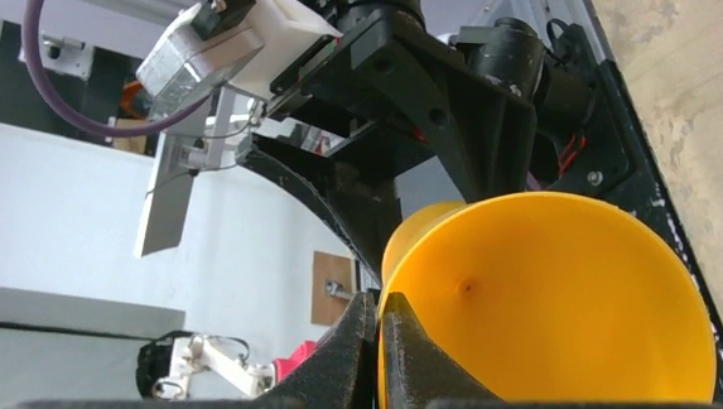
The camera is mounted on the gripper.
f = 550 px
1. Taking the point at column 375, row 208 as the reference, how far behind it is the point at column 14, row 312 in depth? Reply in plain English.
It's 214.0 cm farther away.
2. i need the depth for the point at column 390, row 325
Reply in plain English.
Roughly 11.2 cm.
3. Can you see whether the point at column 642, row 120 or the point at column 139, row 347 is farther from the camera? Reply in plain English.
The point at column 139, row 347, it's more distant.
4. Estimate the camera's range to the point at column 655, row 104. Reply in plain English.
About 46.4 cm from the camera.
5. camera to the point at column 141, row 366 distance pls
Reply in plain English.
Somewhere near 243.1 cm.
6. I'd like to know the distance between the point at column 655, row 104 and the point at column 390, row 325. Reply in plain English.
Approximately 44.4 cm.
